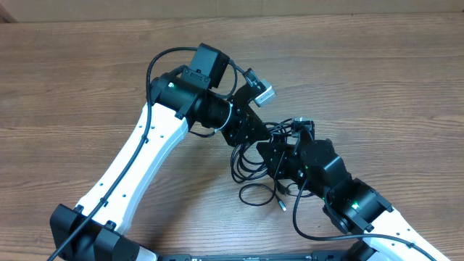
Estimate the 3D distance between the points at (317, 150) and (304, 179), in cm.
8.8
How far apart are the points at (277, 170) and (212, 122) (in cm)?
16.5
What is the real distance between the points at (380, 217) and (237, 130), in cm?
27.2
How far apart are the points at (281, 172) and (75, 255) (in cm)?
38.6
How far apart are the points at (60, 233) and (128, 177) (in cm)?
10.3
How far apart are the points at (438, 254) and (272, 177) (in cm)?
29.3
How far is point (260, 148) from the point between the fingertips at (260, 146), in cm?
1.2
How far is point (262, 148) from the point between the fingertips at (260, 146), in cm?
1.5
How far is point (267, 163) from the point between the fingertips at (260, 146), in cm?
5.6
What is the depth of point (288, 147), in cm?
67.8
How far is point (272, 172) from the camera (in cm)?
64.9
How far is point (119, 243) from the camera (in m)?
0.39
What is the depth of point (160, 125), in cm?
45.9
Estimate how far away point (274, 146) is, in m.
0.69
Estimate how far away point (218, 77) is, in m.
0.57
